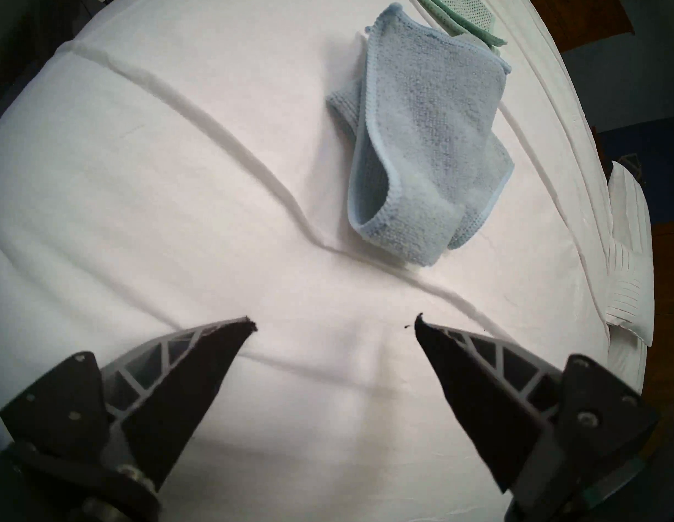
Tell me the distance from the viewpoint to the light blue plush hand towel at (428, 144). Measure in inches.

5.5 inches

So how far away from us is the green towel at (466, 7) in this picture in inches?

9.4 inches

How far is the light blue plush hand towel at (428, 144) from the green towel at (466, 7) in inches?

10.3 inches

What's farther from the viewpoint: the surface at (289, 93) or the surface at (192, 277)?

the surface at (289, 93)

